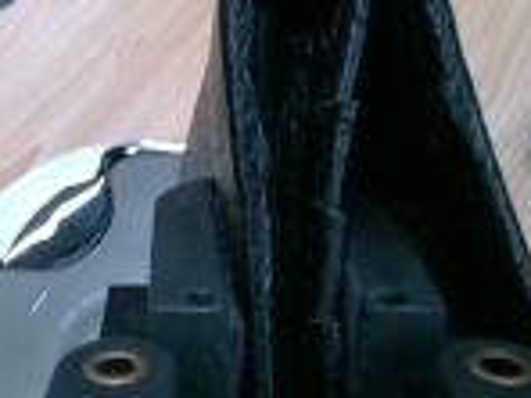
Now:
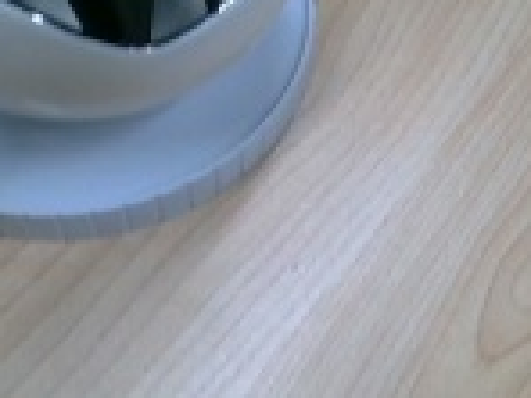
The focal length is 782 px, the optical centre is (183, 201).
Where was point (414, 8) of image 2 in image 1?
hidden
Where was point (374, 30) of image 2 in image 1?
hidden
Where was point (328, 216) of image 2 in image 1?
out of view
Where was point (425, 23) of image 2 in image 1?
hidden
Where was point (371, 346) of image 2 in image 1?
out of view
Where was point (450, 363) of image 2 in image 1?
out of view
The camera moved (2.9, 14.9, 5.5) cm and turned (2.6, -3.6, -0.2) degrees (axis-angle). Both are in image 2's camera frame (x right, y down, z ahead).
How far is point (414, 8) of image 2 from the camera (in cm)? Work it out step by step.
In image 1: hidden, so can't triangulate
Estimated depth ≈ 28.8 cm
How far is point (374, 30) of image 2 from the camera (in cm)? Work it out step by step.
In image 1: hidden, so can't triangulate
Estimated depth ≈ 28.3 cm
